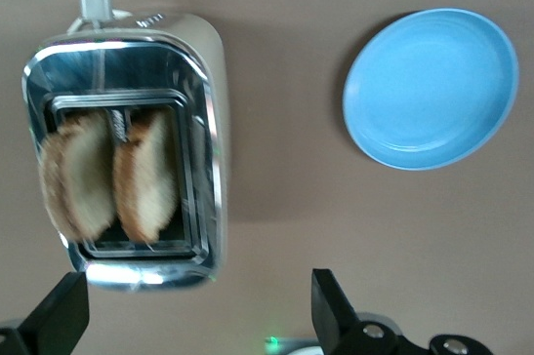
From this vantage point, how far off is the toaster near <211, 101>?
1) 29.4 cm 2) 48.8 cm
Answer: 1) 29.4 cm
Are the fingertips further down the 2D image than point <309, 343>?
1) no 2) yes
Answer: 1) no
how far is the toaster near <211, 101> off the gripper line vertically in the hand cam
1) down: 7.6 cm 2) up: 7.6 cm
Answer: 2) up: 7.6 cm
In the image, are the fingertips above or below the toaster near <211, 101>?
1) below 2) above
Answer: 1) below
